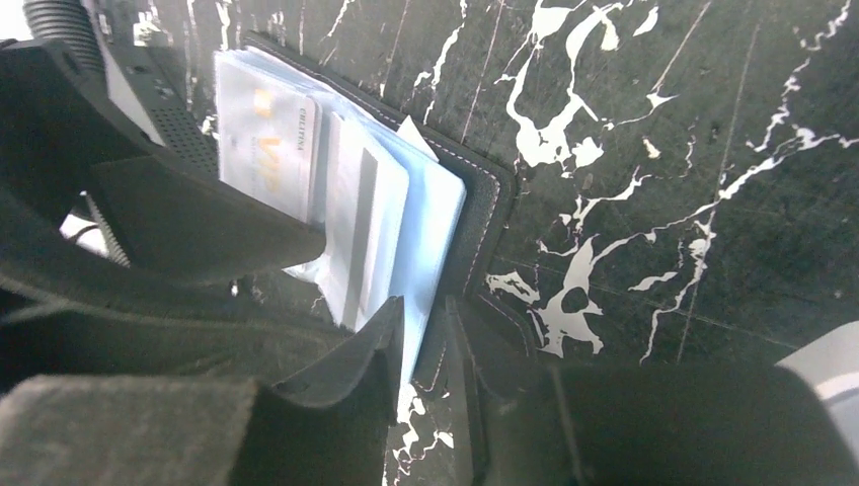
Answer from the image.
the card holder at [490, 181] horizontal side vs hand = right
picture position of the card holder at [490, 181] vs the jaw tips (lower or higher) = higher
